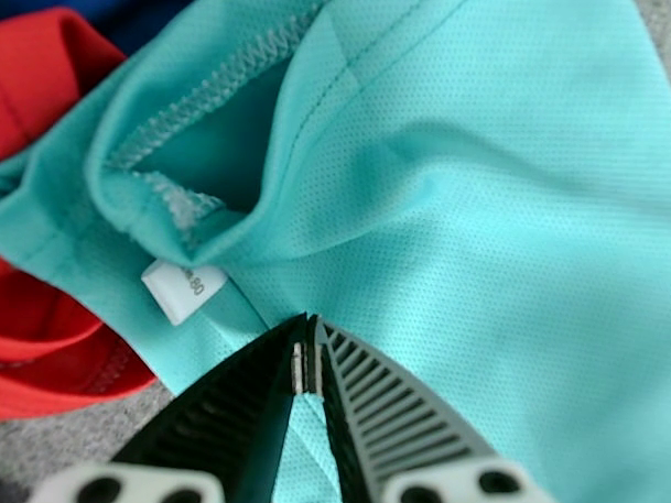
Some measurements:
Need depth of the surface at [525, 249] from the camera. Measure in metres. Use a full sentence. The surface at [525, 249] is at a depth of 0.133m.
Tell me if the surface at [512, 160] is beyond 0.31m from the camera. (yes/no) No.
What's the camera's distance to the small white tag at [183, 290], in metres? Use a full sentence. The small white tag at [183, 290] lies at roughly 0.105m from the camera.
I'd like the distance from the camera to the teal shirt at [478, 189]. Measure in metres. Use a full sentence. The range from the camera to the teal shirt at [478, 189] is 0.124m.
